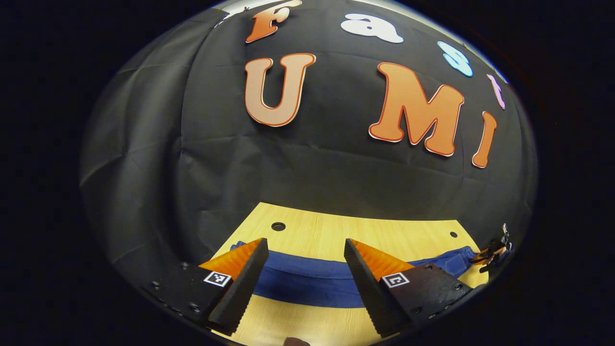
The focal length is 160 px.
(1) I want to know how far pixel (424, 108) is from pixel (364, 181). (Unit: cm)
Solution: 38.1 centimetres
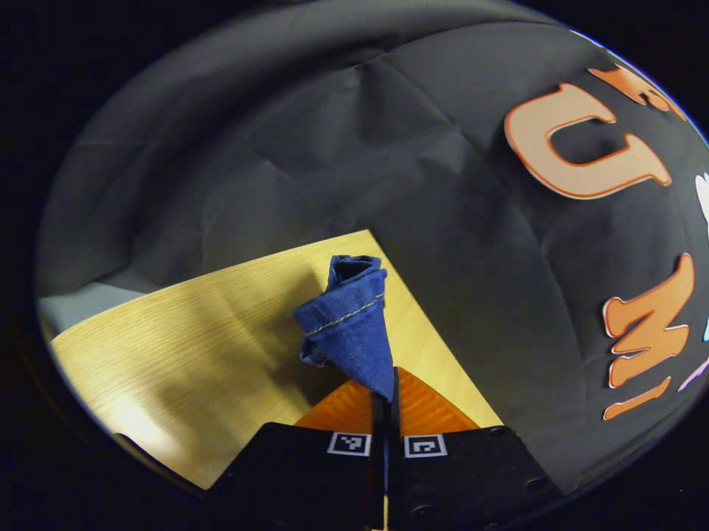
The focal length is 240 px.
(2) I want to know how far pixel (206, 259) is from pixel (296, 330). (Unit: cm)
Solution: 57.4 centimetres
